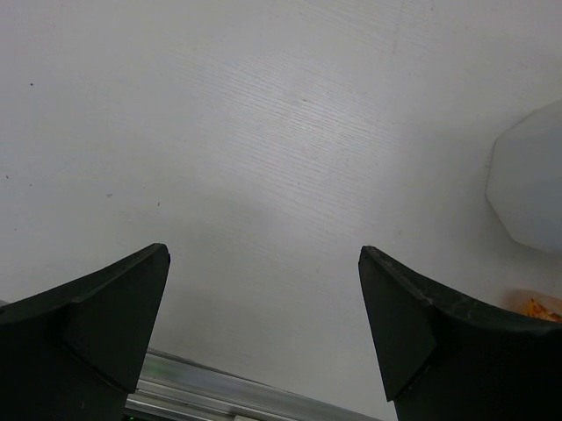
Estimate how far from the lens point x=14, y=72 is.
32.4 centimetres
What's the length of the vector from point x=468, y=393 to point x=152, y=195?
32.3 centimetres
Checking: how far is point x=460, y=390 from my camera right now?
6.9 centimetres
Point x=262, y=385 or point x=468, y=393, which one's closer?
point x=468, y=393
